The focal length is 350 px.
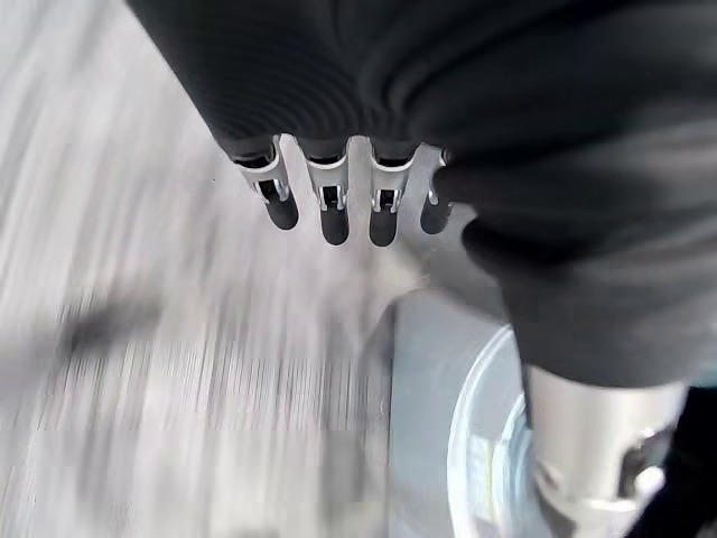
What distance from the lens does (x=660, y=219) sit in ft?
0.21

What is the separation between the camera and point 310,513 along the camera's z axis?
52.2 centimetres

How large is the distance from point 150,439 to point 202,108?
50.9 centimetres

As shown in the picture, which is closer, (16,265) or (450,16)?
(450,16)

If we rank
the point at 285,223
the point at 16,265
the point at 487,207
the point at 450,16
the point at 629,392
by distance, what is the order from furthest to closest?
1. the point at 16,265
2. the point at 285,223
3. the point at 629,392
4. the point at 487,207
5. the point at 450,16

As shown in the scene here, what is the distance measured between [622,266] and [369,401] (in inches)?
20.81

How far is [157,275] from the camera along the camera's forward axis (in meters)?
0.47

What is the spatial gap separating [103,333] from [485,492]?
1.612 feet

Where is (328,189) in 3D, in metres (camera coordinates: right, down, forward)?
(-0.014, -0.038, 0.133)

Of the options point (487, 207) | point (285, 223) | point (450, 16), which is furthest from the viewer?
point (285, 223)

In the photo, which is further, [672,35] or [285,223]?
[285,223]

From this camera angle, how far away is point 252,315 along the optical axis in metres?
0.51

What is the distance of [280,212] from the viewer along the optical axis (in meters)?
0.17

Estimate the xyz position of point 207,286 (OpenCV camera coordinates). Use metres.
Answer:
(-0.222, -0.003, 0.491)

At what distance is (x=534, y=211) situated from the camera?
2.68 inches

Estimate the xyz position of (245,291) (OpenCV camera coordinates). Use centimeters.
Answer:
(-17.5, 0.5, 50.8)

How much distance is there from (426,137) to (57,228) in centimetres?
54.3

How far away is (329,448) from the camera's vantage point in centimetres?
53.9

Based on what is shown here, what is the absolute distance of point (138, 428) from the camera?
446 mm

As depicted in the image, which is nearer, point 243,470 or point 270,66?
point 270,66

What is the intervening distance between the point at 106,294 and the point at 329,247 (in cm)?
30.2

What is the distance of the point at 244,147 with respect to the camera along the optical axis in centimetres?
8.2

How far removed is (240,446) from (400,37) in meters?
0.54
